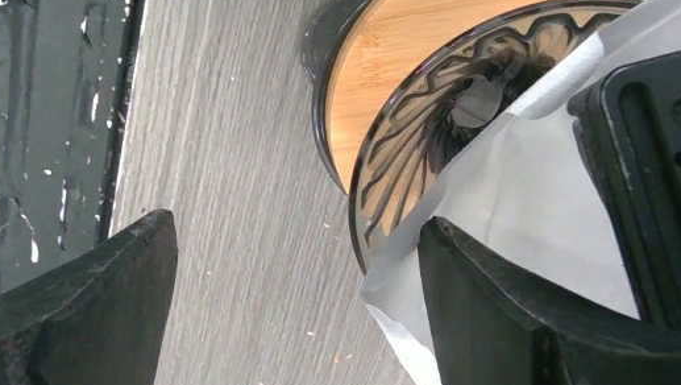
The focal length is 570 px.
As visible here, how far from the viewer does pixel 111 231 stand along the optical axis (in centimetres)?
30.3

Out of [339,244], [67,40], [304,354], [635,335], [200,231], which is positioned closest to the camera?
[635,335]

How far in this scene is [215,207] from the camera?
12.16 inches

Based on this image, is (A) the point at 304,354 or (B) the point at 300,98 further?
(A) the point at 304,354

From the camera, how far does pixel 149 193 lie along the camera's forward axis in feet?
0.977

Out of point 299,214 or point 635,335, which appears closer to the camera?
point 635,335

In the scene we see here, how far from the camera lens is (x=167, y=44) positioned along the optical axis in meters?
0.265

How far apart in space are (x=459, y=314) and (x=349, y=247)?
0.223 m

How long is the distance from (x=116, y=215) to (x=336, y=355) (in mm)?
166

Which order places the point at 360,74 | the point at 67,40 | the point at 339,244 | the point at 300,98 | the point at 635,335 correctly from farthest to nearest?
the point at 339,244 > the point at 300,98 > the point at 67,40 > the point at 360,74 > the point at 635,335

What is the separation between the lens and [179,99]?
0.278 m

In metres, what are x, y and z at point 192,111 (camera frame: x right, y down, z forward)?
(-0.075, -0.041, 0.282)

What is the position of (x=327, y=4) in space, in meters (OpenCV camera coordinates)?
(-0.007, -0.091, 0.271)

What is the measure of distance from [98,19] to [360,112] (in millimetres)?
141

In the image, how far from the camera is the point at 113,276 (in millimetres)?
101

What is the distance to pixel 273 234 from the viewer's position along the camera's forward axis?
0.323m

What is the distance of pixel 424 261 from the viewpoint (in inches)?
5.67

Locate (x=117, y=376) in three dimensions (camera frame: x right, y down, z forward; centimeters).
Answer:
(-4.1, 3.4, 10.5)

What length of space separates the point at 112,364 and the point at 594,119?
0.091 metres

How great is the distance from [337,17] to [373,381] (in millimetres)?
241

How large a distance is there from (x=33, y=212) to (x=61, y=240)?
2.1cm

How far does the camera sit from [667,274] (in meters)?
0.084
